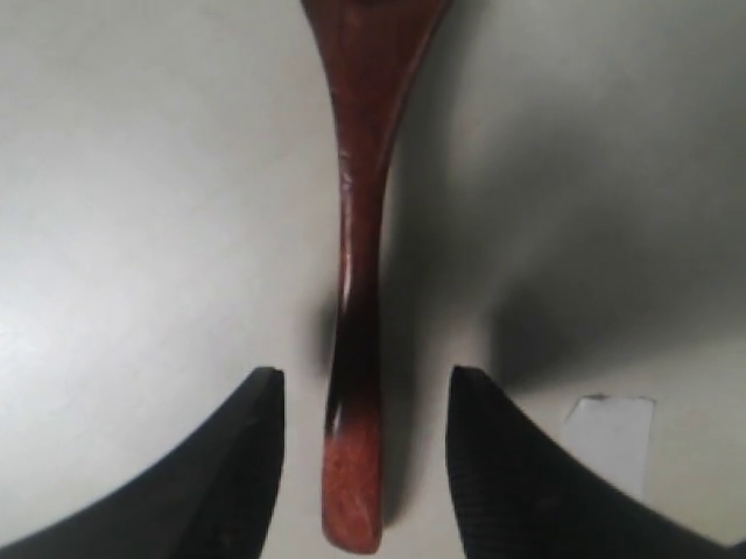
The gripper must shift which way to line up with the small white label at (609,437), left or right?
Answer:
right
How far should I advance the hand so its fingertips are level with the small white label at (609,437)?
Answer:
0.9 centimetres
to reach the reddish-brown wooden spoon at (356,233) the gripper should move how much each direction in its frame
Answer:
0.2 centimetres left / 3.8 centimetres up / 0.2 centimetres forward
